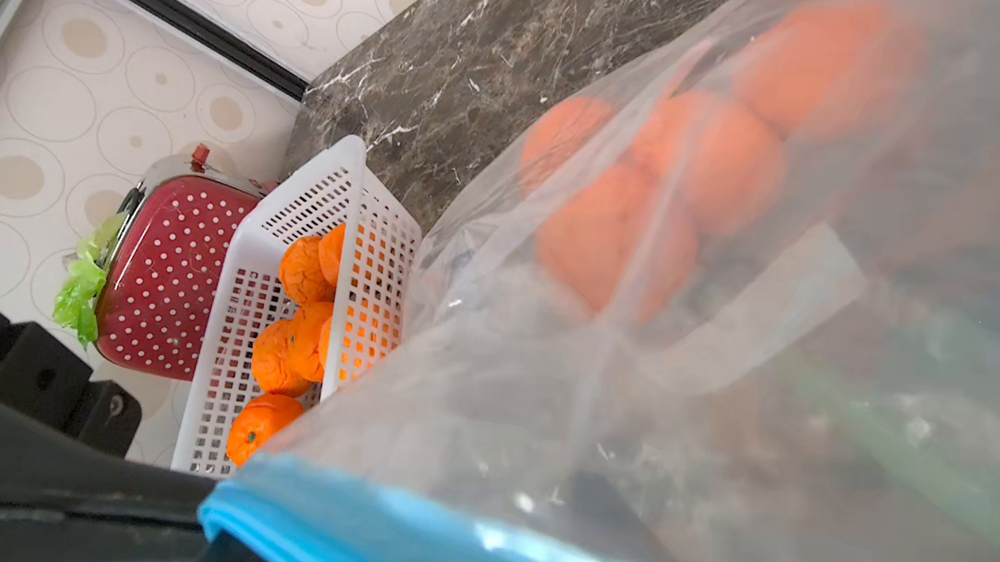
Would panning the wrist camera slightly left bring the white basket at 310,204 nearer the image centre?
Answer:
Yes
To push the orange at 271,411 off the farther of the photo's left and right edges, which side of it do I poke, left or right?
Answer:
Left
